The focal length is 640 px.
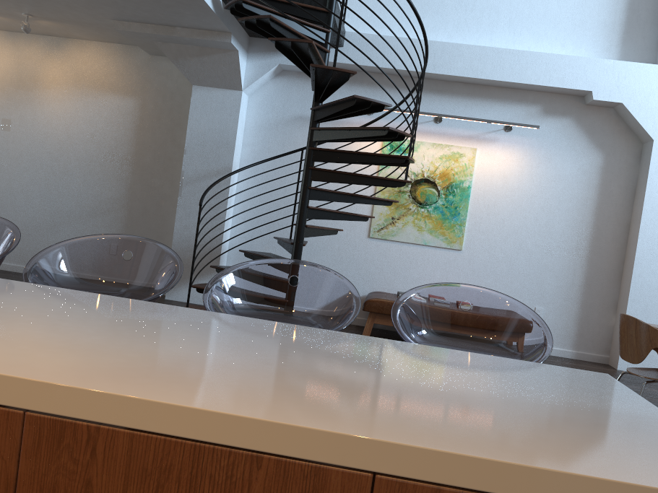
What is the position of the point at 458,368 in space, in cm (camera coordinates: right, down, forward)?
(32, 30, 157)

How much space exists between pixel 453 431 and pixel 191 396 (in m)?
0.43

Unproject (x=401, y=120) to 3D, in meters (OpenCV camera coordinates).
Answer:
(0.86, -1.48, 7.55)

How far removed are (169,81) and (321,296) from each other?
6243mm

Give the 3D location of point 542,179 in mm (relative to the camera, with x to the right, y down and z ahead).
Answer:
(2455, -774, 7393)

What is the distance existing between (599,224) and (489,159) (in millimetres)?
1454

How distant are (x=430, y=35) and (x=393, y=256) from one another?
2.63 metres

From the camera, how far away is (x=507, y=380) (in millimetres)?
1505

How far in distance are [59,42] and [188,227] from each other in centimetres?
290

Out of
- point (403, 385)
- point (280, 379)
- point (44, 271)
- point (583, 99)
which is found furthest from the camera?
point (583, 99)

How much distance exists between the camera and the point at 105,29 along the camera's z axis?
7299 mm

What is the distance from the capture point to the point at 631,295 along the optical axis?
703cm

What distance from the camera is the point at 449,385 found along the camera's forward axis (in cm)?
137

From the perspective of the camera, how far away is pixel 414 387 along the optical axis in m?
1.31

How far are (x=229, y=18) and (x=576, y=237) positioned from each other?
454cm

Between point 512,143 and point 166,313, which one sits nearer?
point 166,313

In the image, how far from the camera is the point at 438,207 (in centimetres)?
751

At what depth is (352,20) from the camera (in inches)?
299

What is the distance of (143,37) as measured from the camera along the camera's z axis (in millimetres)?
7053

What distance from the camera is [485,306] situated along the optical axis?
2.31m

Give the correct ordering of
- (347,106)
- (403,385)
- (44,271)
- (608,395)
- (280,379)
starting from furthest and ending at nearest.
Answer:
(347,106)
(44,271)
(608,395)
(403,385)
(280,379)

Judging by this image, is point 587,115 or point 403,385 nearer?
point 403,385
